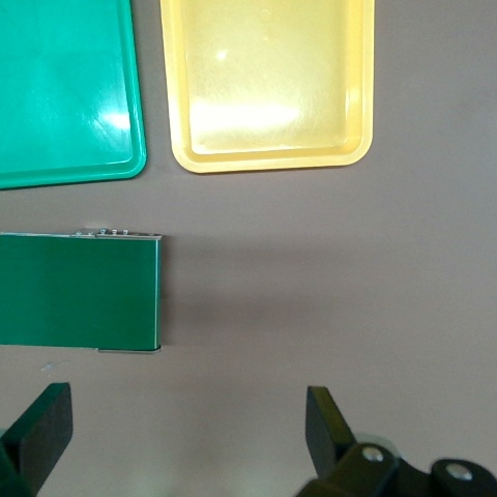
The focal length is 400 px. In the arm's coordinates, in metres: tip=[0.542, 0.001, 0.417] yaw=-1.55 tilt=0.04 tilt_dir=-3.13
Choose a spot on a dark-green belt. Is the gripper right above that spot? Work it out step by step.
Dark-green belt: pixel (20, 289)
Where the gripper would land: (208, 245)
Gap right in the picture ≈ -0.244 m
Gap up in the picture ≈ -0.044 m
Picture right, in the arm's axes = (cos(yaw), sin(yaw)) = (cos(-1.55), sin(-1.55)) = (0.021, -1.000)
Picture up, in the arm's axes = (-sin(yaw), cos(yaw)) = (1.000, 0.021)
Move = gap right × picture right + gap up × picture up = -0.244 × (0.021, -1.000) + (-0.044) × (1.000, 0.021) = (-0.049, 0.243) m
Target = tip + move = (0.542, 0.001) + (-0.049, 0.243) = (0.493, 0.244) m
Distance to move = √((-0.049)² + 0.243²) = 0.248 m
Lined up (within 0.02 m)? 0.248 ≥ 0.02, so no
